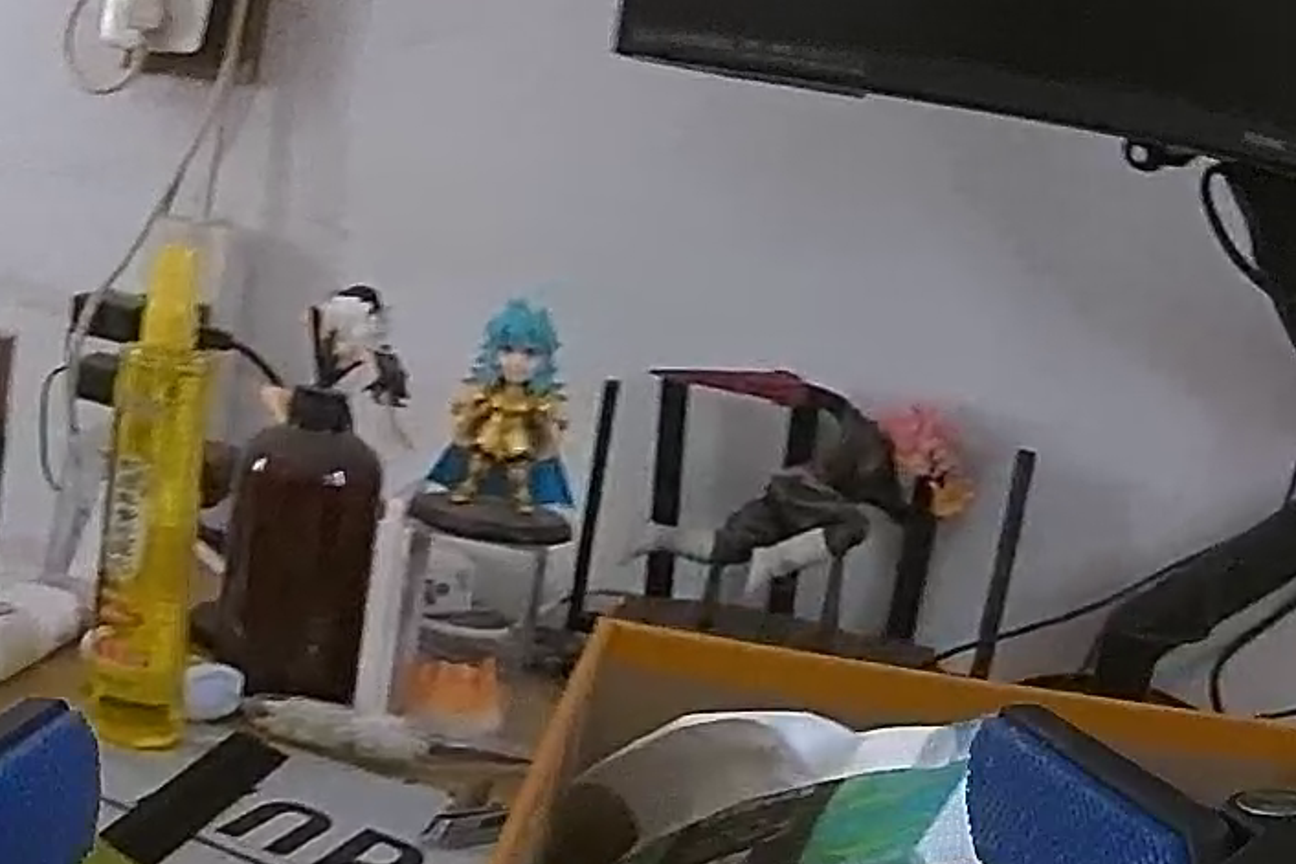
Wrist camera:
Operator: relative to the brown bottle at pixel 301,536, is the yellow bottle at pixel 158,395 down or up in the photo
Robot: Up.
Operator: At a 100 millimeters opening, is the brown bottle at pixel 301,536 too wide for the gripper fingers?
Robot: No.
Operator: Considering only horizontal position, should the yellow bottle at pixel 158,395 be moved right or left to be centred in the frame?
Robot: Right.
